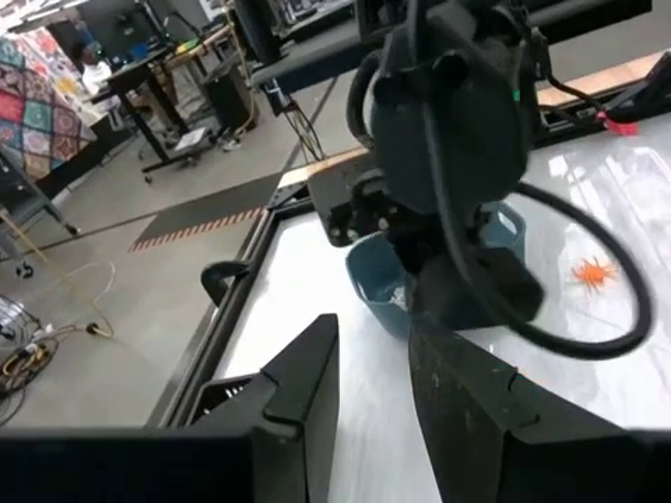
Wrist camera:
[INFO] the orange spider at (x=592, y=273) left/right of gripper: right
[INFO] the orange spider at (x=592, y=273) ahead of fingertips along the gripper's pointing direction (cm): 25.9
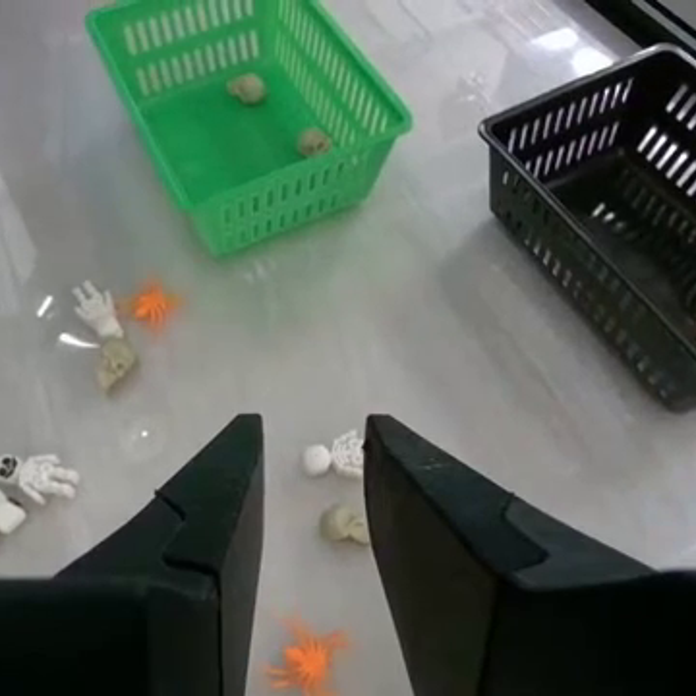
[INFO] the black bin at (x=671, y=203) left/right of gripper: right
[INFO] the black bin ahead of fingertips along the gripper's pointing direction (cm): 22.2
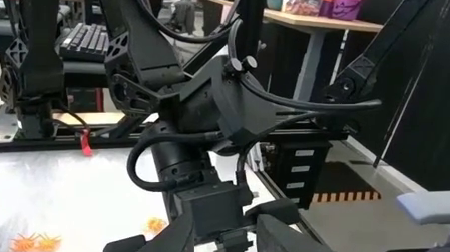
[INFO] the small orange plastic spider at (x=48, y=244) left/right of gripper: left
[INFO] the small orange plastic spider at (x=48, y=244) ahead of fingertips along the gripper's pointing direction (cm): 22.2
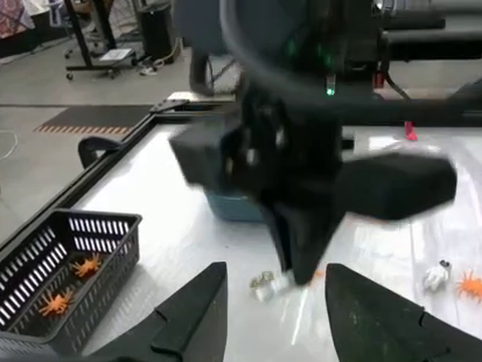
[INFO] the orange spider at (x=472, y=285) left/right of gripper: right
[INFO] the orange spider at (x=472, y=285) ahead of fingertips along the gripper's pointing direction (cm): 19.4
